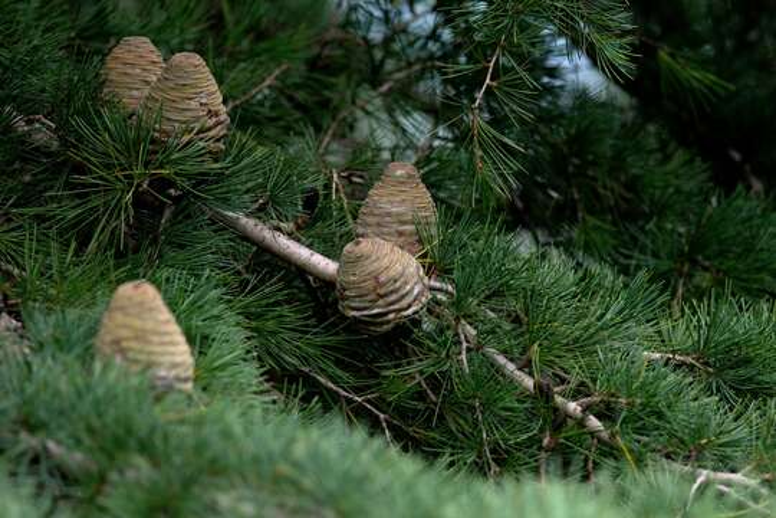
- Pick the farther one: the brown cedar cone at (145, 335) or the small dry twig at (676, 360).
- The small dry twig is deeper.
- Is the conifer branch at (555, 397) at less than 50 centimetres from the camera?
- No.
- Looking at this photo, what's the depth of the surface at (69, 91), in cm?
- The camera is 107.8 centimetres from the surface at (69, 91).
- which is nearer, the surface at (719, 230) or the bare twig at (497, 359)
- The bare twig at (497, 359) is nearer the lens.
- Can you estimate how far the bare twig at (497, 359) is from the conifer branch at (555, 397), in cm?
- Around 4.7 centimetres.
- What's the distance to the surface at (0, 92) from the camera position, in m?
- It's 1.075 metres away.
